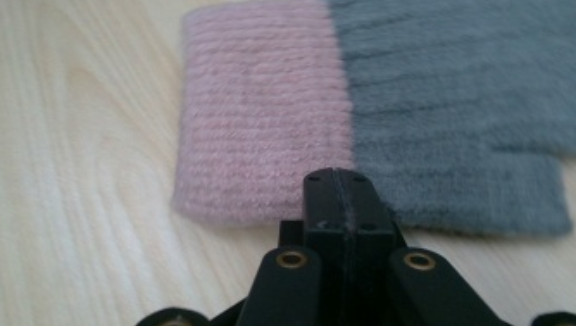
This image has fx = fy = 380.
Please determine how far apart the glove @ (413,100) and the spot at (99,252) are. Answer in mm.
110 millimetres
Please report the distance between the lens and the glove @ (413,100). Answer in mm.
112 millimetres
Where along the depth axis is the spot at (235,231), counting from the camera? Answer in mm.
121 millimetres
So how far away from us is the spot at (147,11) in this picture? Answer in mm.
163 millimetres
